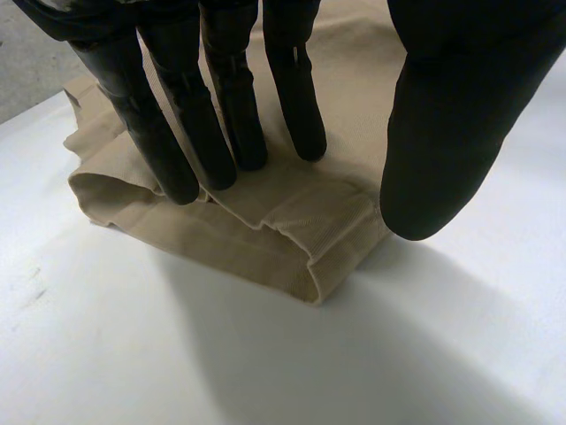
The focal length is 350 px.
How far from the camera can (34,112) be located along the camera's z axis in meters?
0.60

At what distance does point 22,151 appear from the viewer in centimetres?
51.6

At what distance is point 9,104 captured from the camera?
60.2 centimetres

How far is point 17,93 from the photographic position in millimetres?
602

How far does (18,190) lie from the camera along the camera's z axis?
453mm

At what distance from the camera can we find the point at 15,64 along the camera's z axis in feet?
1.92

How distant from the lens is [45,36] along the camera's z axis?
595 mm

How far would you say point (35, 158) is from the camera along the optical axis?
1.624 feet

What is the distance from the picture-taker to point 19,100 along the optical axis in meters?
0.61
